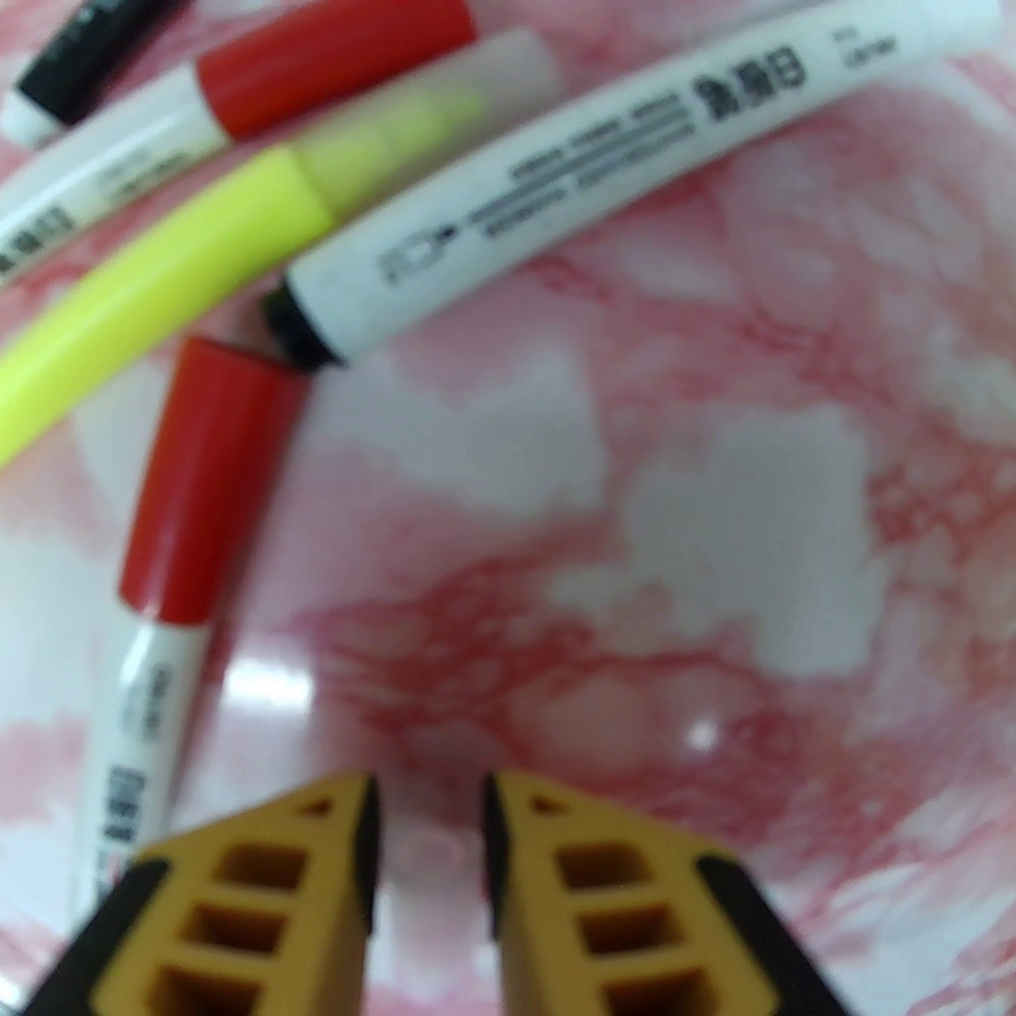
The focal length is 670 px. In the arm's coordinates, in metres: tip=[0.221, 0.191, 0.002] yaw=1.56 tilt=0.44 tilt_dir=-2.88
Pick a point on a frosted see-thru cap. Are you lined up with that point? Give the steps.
Frosted see-thru cap: at (433, 108)
Going straight down, the gripper lands at: (453, 788)
Offset right in the image ≈ -0.001 m
Offset up in the image ≈ 0.098 m
Image right, in the arm's axes = (cos(yaw), sin(yaw)) = (cos(1.56), sin(1.56)) = (0.011, 1.000)
Image up, in the arm's axes = (-sin(yaw), cos(yaw)) = (-1.000, 0.011)
Move = offset right * image right + offset up * image up = -0.001 * (0.011, 1.000) + 0.098 * (-1.000, 0.011) = (-0.098, 0.000) m
Target = tip + move = (0.221, 0.191) + (-0.098, 0.000) = (0.123, 0.191) m
Length of the move = sqrt((-0.098)^2 + 0.000^2) = 0.098 m
Lined up (within 0.02 m)? 0.098 >= 0.02, so no
